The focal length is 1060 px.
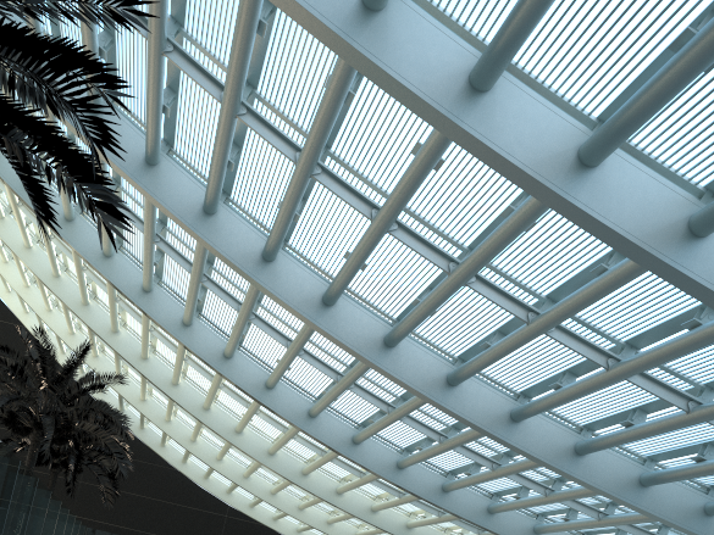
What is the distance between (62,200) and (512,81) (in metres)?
12.2

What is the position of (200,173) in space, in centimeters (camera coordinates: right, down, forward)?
(-201, -119, 1411)

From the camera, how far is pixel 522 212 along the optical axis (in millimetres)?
9267

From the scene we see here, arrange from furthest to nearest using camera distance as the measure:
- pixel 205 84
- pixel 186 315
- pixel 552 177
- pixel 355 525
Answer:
1. pixel 355 525
2. pixel 186 315
3. pixel 205 84
4. pixel 552 177

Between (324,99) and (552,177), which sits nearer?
(552,177)

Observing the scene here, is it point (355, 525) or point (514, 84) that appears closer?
point (514, 84)

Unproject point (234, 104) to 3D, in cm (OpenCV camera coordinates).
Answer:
(-121, -156, 1092)

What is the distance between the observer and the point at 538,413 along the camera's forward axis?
13.3 metres

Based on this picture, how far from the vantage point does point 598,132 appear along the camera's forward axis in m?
7.89

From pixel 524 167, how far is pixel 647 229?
101 cm

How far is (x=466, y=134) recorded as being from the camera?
813 centimetres

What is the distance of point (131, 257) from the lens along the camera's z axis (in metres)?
19.9

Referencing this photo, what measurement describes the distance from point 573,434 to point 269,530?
24.9 meters

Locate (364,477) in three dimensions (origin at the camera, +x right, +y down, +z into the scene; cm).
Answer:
(19, 440, 2238)

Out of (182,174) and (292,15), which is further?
(182,174)

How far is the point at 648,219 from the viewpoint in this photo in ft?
26.8

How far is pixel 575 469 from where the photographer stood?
14.0 m

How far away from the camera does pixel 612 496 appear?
14002mm

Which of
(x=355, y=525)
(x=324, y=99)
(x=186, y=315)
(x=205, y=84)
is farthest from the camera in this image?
(x=355, y=525)

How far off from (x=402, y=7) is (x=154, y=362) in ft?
60.2

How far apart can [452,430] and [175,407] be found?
47.3ft

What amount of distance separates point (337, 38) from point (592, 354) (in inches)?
187

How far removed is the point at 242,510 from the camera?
120 feet
